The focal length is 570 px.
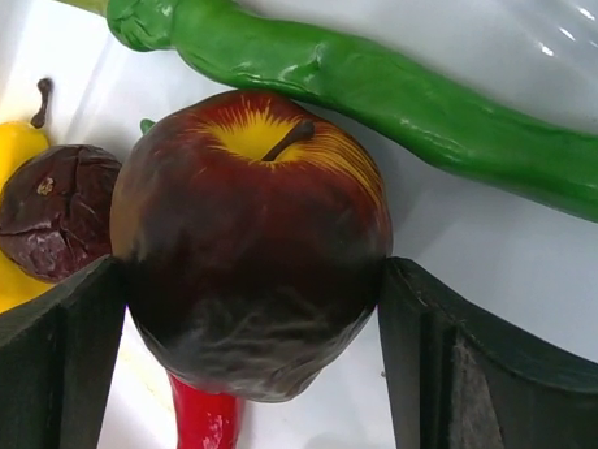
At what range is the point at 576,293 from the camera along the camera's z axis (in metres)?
0.152

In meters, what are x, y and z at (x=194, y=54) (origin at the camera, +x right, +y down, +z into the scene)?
(-0.030, -0.049, 0.159)

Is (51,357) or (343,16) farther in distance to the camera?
(343,16)

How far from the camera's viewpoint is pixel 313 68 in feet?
0.476

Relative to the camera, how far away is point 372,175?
137 millimetres

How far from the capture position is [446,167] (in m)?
0.138

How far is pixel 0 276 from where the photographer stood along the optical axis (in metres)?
0.201

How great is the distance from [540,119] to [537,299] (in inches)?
1.99

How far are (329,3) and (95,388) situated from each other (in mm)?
114

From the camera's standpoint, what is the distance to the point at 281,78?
0.149 metres

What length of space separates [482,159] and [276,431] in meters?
0.141

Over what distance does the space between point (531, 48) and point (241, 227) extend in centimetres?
8.2

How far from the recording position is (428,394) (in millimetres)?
101

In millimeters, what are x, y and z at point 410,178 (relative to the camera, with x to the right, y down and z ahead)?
(32, -13, 162)

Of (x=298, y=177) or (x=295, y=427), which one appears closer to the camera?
(x=298, y=177)

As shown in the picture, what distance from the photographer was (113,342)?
0.426 feet
